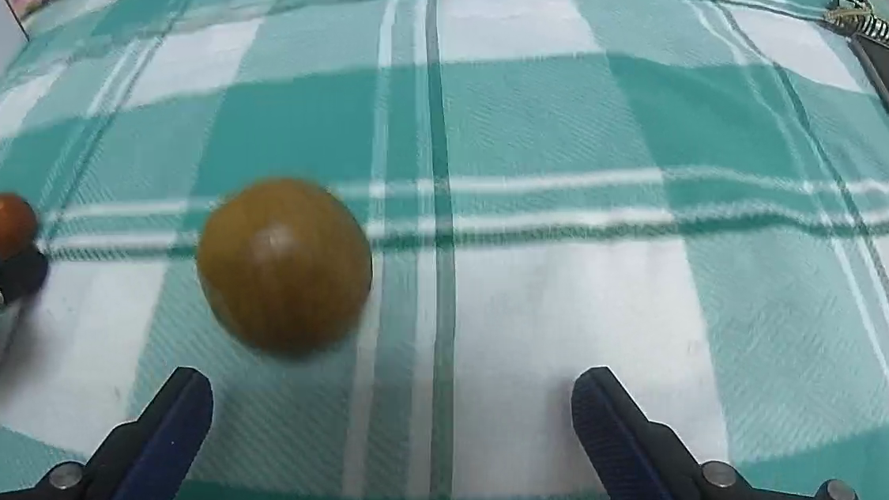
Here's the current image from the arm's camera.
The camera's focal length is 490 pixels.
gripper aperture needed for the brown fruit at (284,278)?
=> Best guess: 4.4 cm.
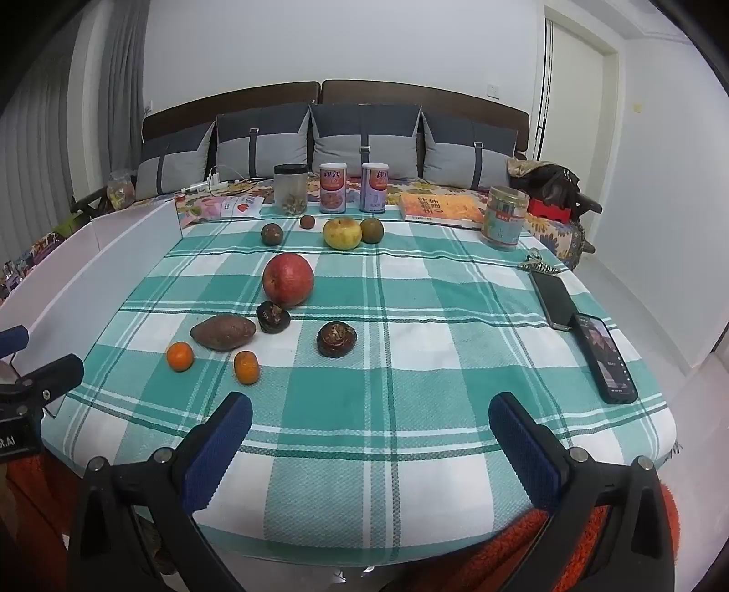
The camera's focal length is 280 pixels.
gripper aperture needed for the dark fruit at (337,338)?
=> Best guess: 4.0 cm.
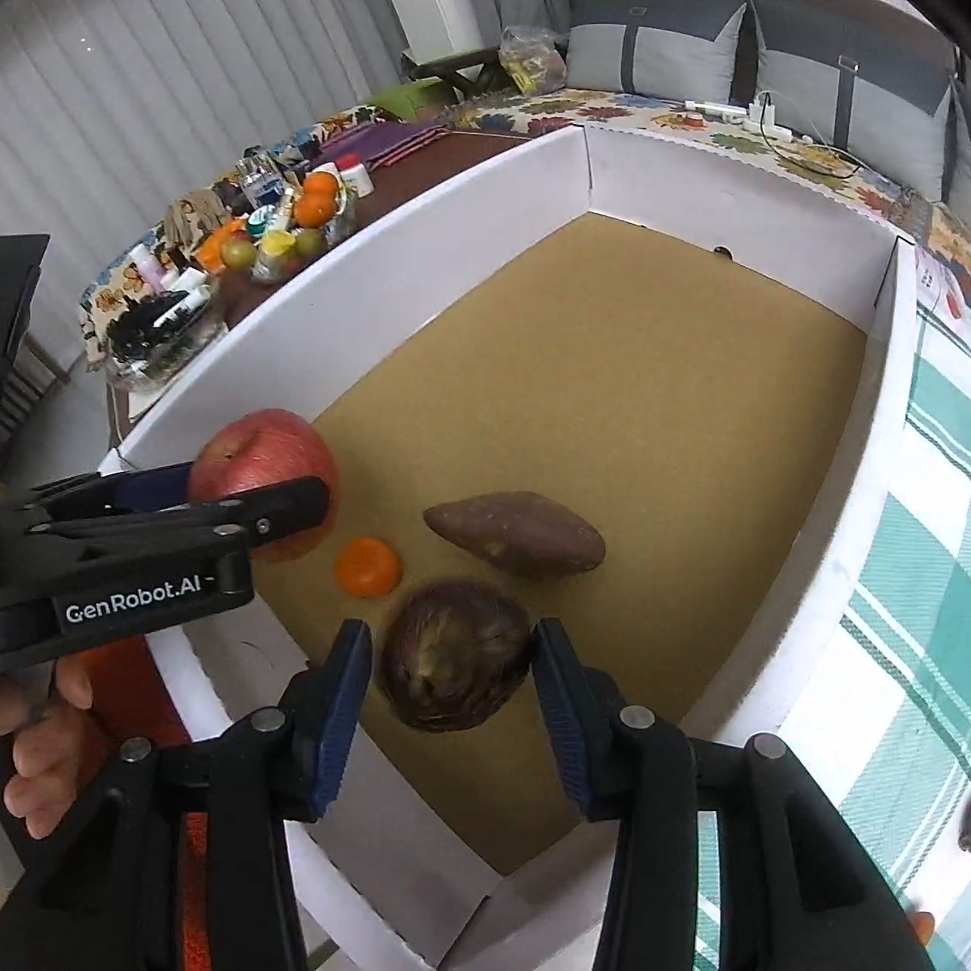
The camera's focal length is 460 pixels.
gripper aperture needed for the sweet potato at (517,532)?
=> Best guess: 3.9 cm.
